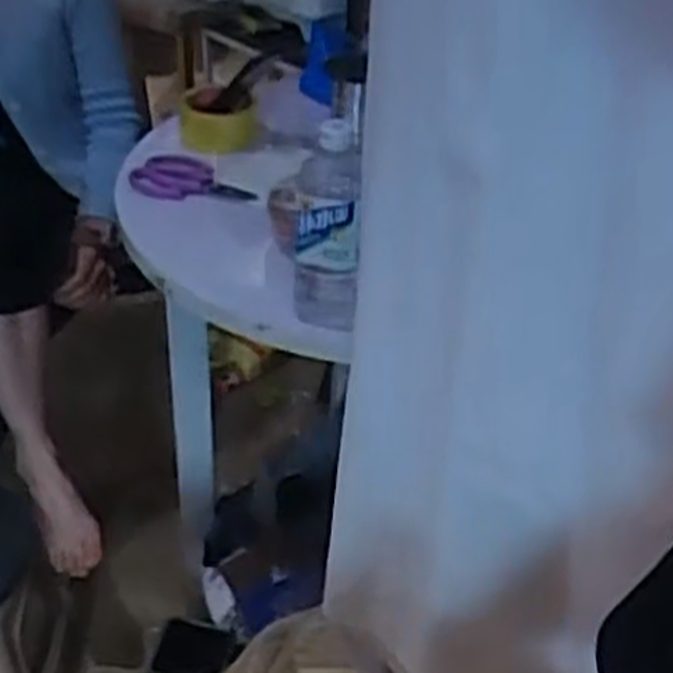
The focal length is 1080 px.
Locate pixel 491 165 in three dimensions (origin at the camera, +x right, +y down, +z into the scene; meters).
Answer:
(0.116, -0.127, 0.818)

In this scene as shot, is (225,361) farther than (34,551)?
Yes

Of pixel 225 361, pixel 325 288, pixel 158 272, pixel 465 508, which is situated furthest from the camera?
pixel 225 361

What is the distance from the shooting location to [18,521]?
59.09 inches

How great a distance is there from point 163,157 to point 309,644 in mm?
607

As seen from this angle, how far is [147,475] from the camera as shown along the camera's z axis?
1.819 metres

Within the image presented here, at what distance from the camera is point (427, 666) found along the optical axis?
91.6cm

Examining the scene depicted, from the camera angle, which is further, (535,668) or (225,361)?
(225,361)

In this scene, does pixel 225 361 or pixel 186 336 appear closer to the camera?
pixel 186 336

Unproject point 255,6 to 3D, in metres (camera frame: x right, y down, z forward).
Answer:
(-0.160, -0.649, 2.162)

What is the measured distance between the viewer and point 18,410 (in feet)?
4.695

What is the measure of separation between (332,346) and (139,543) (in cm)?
85.8

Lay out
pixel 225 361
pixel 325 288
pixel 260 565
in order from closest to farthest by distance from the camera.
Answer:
1. pixel 325 288
2. pixel 260 565
3. pixel 225 361

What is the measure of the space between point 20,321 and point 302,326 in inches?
18.58

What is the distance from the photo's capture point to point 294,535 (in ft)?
4.516

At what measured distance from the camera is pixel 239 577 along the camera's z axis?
1442 millimetres

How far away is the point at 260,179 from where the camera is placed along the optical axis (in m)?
1.274

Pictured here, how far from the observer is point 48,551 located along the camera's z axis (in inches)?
58.03

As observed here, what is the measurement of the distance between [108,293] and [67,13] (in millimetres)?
406

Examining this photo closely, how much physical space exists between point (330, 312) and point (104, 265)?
539 mm

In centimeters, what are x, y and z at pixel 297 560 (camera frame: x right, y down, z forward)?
(-5.1, 28.9, 138.4)

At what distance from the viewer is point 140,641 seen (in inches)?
62.87

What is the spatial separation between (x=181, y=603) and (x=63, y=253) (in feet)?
1.981
